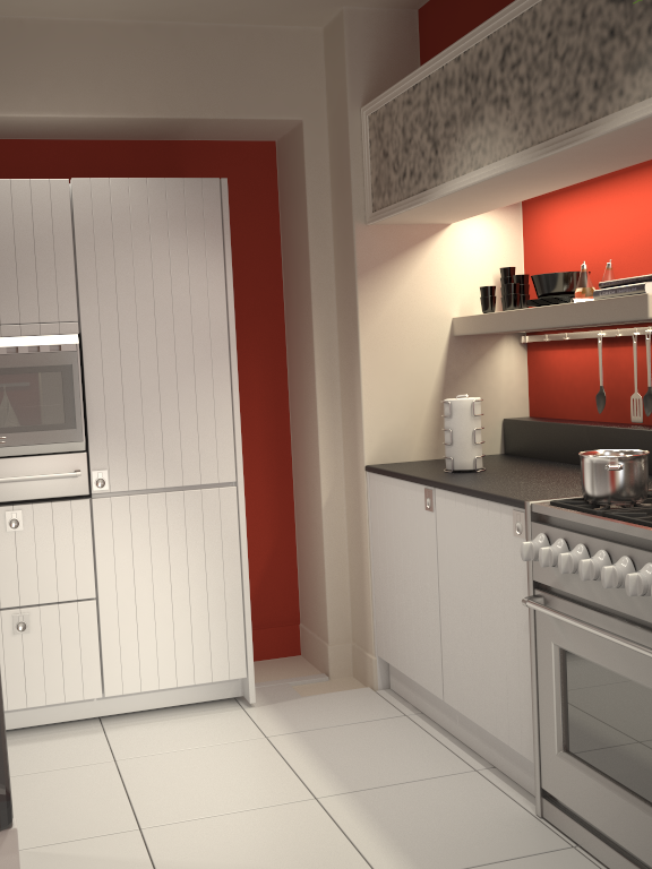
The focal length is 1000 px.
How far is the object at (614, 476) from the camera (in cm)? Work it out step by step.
Opposite edges: (581, 476), (648, 476)
Actual size ≈ 19.9 cm
Size in the image = 648 − 581 = 67 px
Depth = focal length × actual size / size in the image = 1000 × 19.9 / 67 = 297.0 cm
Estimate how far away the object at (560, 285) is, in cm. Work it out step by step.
Opposite edges: (533, 285), (584, 280)
Actual size ≈ 20.7 cm
Size in the image = √((584 − 533)² + (285 − 280)²) = 51 px
Depth = focal length × actual size / size in the image = 1000 × 20.7 / 51 = 405.9 cm
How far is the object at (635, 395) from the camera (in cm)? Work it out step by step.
Opposite edges: (633, 331), (632, 423)
Actual size ≈ 35.7 cm
Size in the image = √((633 − 632)² + (423 − 331)²) = 92 px
Depth = focal length × actual size / size in the image = 1000 × 35.7 / 92 = 388.0 cm
